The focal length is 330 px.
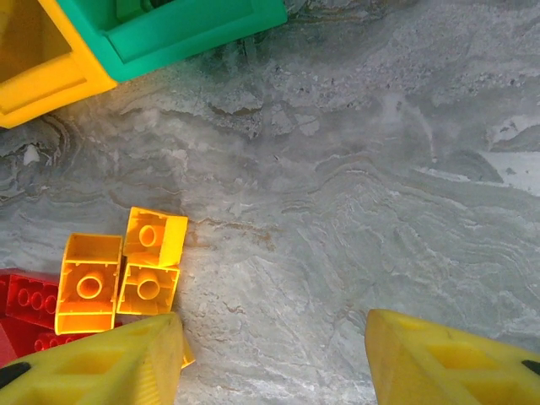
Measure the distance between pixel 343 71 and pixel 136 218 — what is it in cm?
15.6

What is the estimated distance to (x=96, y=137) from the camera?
261 mm

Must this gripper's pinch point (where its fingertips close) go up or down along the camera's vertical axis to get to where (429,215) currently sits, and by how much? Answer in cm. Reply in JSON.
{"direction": "up", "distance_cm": 2.9}

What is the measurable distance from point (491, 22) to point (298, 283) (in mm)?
165

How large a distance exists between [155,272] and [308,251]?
3.87 inches

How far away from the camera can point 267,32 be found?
8.21 inches

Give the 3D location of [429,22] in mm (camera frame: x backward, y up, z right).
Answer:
(-171, 95, 83)

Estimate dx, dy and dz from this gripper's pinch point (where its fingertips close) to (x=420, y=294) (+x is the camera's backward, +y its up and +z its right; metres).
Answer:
(-0.069, -0.010, 0.073)

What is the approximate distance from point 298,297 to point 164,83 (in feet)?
0.576

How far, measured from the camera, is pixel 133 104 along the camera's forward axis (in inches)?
9.78

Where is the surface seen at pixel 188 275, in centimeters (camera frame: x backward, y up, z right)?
(-21.6, -4.8, -5.4)

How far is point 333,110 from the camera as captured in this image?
187 mm

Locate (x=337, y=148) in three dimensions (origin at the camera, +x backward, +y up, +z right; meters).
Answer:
(-0.185, 0.030, 0.037)

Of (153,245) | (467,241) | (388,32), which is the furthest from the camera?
(153,245)

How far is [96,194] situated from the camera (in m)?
0.256

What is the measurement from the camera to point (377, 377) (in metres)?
0.086

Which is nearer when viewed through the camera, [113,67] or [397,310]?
[397,310]

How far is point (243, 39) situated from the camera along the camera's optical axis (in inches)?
8.47

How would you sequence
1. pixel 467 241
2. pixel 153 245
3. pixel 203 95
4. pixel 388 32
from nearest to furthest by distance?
pixel 467 241 < pixel 388 32 < pixel 153 245 < pixel 203 95

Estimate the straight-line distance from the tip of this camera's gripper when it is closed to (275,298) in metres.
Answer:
0.100

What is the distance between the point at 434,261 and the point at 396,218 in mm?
27

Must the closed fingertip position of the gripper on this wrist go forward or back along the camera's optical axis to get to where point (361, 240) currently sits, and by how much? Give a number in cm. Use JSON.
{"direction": "forward", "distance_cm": 8.2}

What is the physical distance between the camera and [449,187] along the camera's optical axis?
0.161 m

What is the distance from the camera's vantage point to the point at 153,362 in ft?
0.238

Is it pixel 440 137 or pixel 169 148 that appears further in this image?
pixel 169 148

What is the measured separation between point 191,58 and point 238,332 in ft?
0.611

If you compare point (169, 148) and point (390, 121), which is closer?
point (390, 121)
